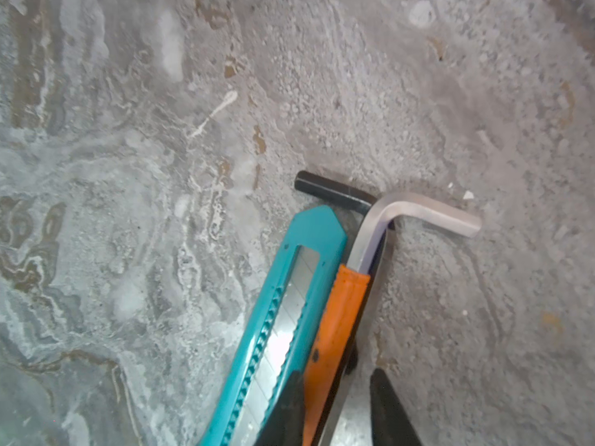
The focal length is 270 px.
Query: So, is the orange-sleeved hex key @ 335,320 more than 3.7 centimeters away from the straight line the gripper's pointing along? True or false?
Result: False.
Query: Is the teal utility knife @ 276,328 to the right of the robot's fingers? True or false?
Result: False.
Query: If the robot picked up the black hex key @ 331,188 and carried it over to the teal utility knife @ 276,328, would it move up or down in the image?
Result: down
